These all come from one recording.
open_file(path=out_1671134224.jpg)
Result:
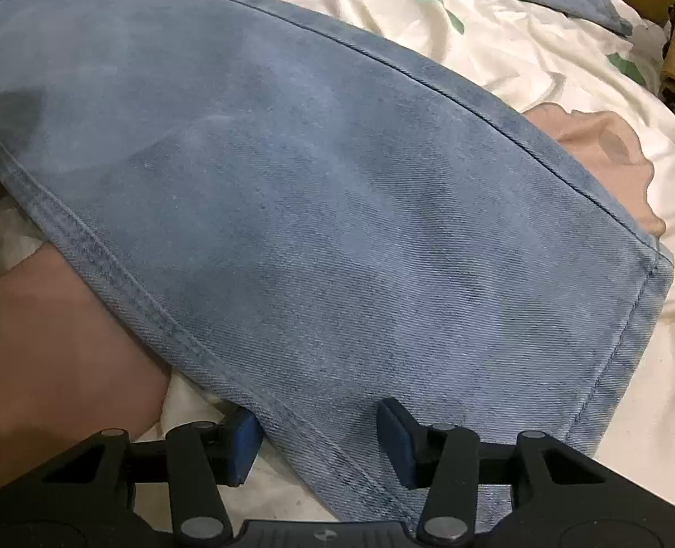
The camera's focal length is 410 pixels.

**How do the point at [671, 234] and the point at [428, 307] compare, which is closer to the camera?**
point at [428, 307]

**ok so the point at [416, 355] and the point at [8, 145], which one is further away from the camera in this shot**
point at [8, 145]

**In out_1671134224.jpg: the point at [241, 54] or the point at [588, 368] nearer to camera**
point at [588, 368]

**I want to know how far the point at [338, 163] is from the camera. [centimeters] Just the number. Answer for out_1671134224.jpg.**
20.0

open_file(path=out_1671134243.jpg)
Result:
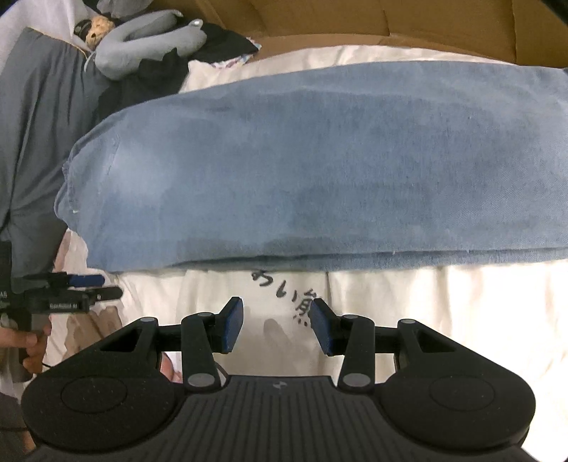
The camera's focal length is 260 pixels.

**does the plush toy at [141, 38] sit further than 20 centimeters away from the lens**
Yes.

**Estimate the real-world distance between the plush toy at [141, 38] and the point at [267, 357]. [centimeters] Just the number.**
62.8

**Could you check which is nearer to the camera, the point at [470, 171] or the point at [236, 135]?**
point at [470, 171]

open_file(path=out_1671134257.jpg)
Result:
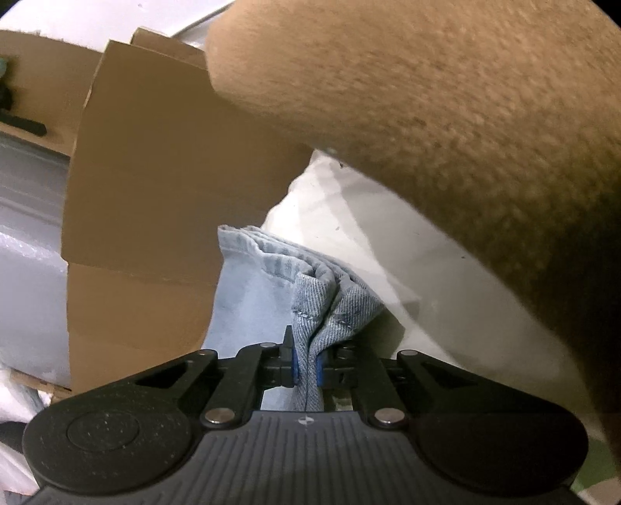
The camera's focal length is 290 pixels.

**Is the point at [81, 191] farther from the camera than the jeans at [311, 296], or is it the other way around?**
point at [81, 191]

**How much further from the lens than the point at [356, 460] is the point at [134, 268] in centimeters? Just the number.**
26.7

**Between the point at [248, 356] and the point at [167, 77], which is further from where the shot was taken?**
point at [167, 77]

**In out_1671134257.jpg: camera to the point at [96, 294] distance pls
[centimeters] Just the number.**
32.2

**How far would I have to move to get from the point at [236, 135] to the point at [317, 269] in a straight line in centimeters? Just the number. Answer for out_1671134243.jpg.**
16.6

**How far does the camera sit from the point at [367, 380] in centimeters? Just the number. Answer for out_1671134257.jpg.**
7.8

